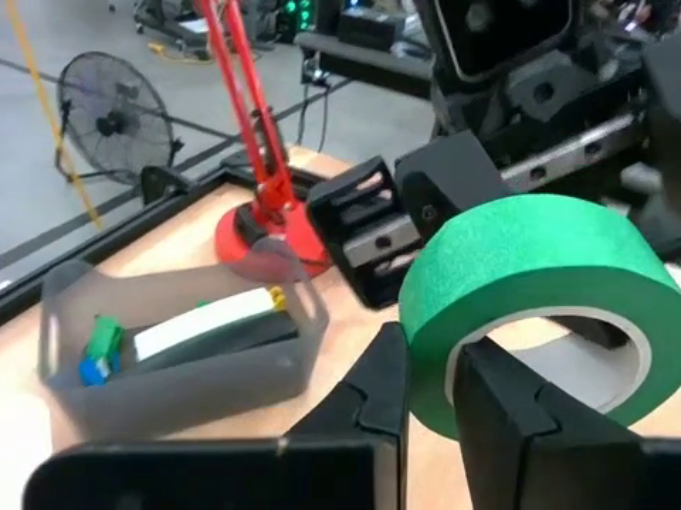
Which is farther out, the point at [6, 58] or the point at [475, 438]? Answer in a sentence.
I'd go with the point at [6, 58].
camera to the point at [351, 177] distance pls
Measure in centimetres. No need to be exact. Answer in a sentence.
It's about 15 cm away.
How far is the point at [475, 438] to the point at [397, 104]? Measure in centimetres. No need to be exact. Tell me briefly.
Best guess: 361 cm.
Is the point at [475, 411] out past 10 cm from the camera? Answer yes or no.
No
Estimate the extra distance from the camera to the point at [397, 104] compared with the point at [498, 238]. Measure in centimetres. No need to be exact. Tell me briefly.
338 cm.
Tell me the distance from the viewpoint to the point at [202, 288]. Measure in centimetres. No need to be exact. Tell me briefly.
Roughly 45 cm.
